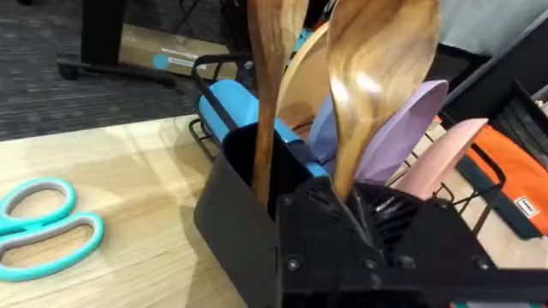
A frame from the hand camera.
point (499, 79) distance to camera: 172 cm
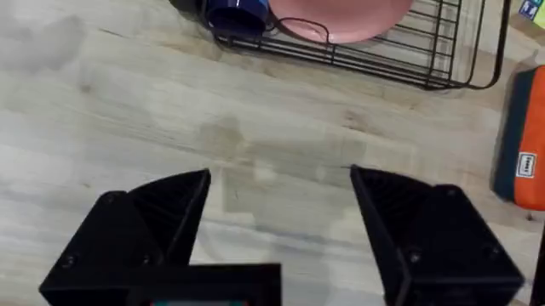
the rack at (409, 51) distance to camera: 48 cm
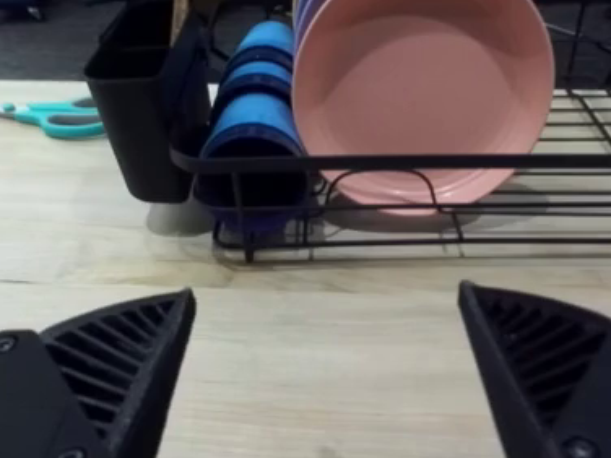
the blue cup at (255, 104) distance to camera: 41 cm
